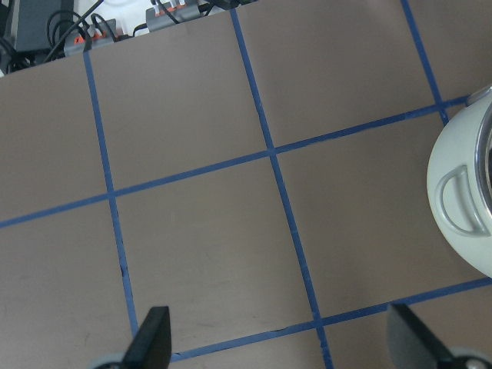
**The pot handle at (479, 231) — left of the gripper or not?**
no

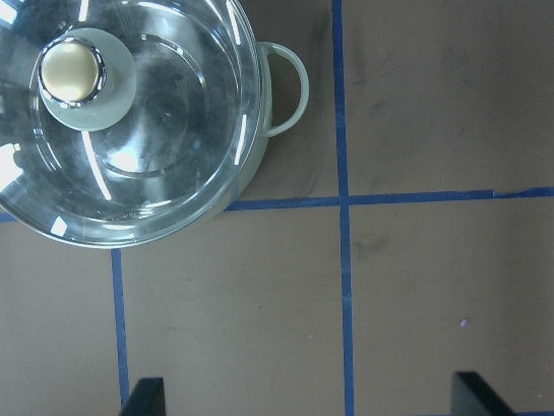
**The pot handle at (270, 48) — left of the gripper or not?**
yes

